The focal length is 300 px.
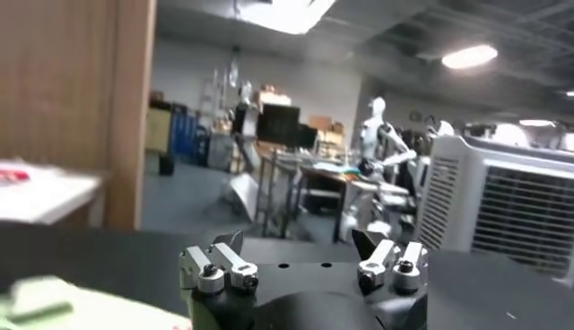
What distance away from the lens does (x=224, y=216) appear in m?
3.37

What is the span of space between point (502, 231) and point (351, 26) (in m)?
5.87

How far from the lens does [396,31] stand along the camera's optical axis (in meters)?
6.10

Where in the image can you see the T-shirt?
(54, 306)

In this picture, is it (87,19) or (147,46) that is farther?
(87,19)

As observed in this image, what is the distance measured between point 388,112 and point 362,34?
220.1 cm

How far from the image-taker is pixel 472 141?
1.35 metres

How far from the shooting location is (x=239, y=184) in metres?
3.38

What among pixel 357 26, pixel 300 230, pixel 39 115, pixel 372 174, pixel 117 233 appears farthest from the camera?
pixel 357 26

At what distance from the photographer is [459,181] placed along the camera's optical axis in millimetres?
1318

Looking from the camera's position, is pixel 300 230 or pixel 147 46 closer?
pixel 147 46

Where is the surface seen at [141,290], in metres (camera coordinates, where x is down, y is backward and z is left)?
(0.173, -0.408, 0.204)

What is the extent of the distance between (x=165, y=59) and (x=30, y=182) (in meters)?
7.34

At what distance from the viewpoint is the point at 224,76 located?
298.15 inches

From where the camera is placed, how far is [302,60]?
7.73 metres

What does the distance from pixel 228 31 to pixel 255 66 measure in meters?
1.14

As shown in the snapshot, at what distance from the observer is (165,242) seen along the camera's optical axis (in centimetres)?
56.4

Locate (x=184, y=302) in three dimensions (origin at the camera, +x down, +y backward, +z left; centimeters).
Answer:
(18.4, -39.6, 13.9)
